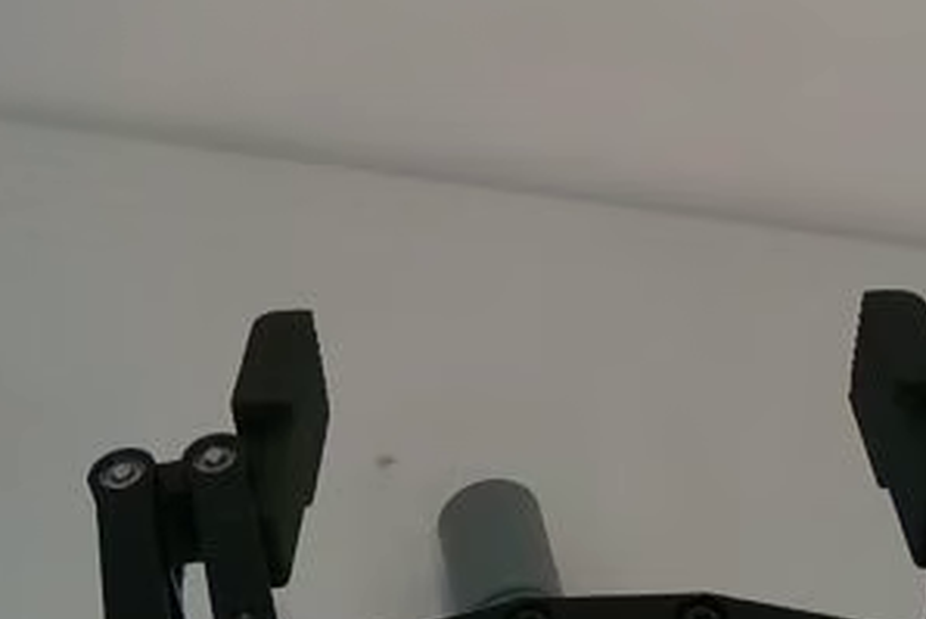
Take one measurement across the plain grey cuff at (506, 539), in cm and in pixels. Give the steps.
True size ~ 2.5 cm
Edge pixels: (441, 553), (544, 532)
Size in pixels = sqrt((544 - 441)**2 + (553 - 532)**2) = 105 px
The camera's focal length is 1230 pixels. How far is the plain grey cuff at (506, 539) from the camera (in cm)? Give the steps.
Depth = focal length * true size / size in pixels = 1230 * 2.5 / 105 = 29.3 cm
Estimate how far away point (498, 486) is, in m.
0.304
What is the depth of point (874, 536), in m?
0.330
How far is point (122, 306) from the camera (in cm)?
40.8
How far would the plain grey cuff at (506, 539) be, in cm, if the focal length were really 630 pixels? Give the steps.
Depth = focal length * true size / size in pixels = 630 * 2.5 / 105 = 15.0 cm
